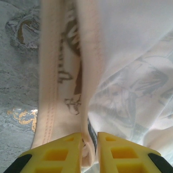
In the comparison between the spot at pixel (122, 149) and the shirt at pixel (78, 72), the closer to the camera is the spot at pixel (122, 149).
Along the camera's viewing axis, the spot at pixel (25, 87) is 10.0cm out.
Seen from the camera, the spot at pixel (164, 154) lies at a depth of 16.8cm.
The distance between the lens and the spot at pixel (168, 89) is 13.3cm.
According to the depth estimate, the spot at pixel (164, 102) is 13.6cm from the camera.
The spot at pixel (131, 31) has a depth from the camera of 10.3cm.
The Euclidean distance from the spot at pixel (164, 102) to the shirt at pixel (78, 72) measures 9.2cm.
